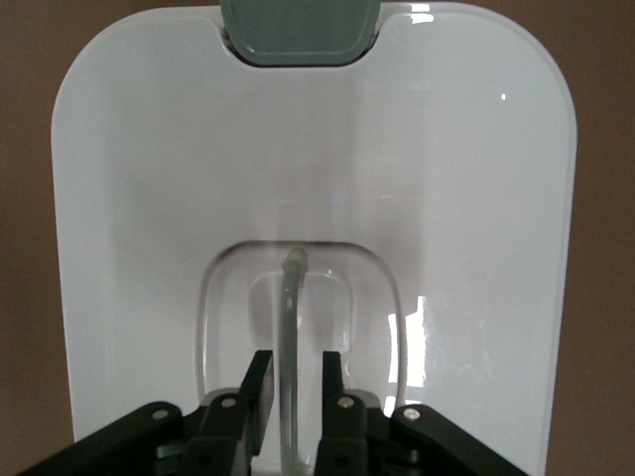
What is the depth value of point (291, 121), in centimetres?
16.2

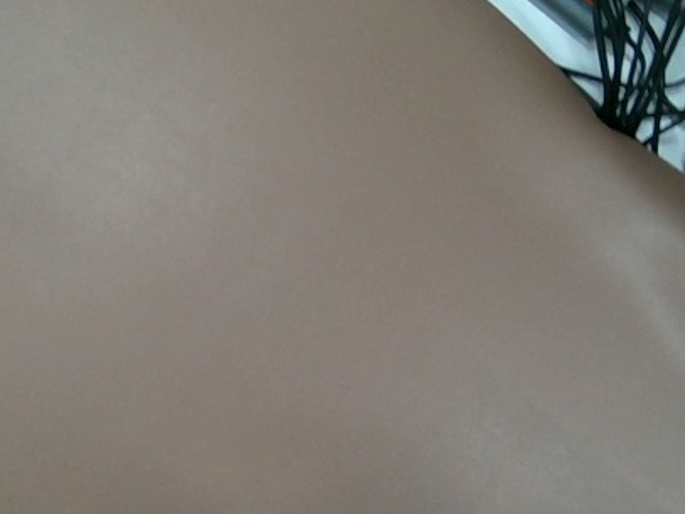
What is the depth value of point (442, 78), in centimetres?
56.9

